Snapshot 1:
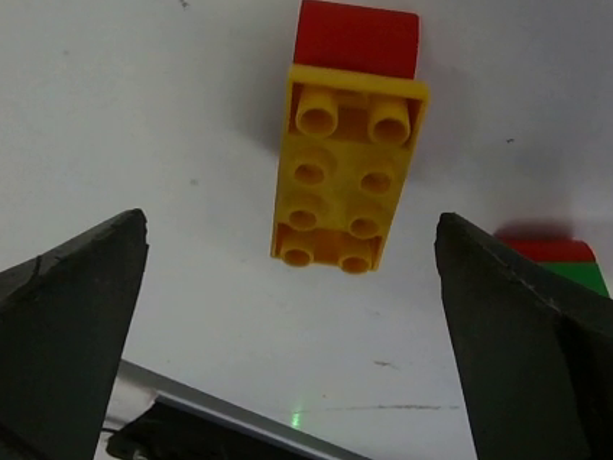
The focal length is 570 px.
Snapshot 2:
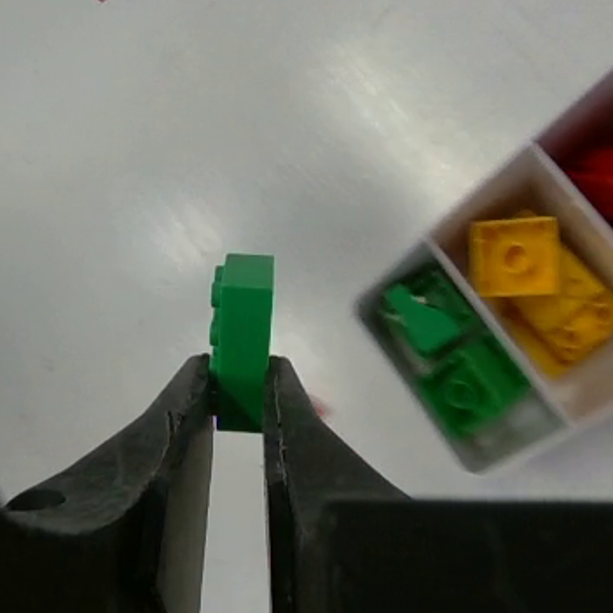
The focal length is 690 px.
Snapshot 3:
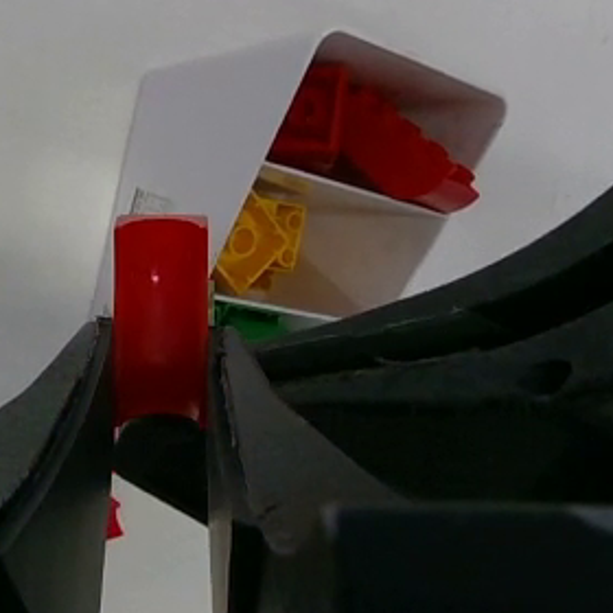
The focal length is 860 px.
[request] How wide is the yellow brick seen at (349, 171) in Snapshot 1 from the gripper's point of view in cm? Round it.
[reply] 3 centimetres.
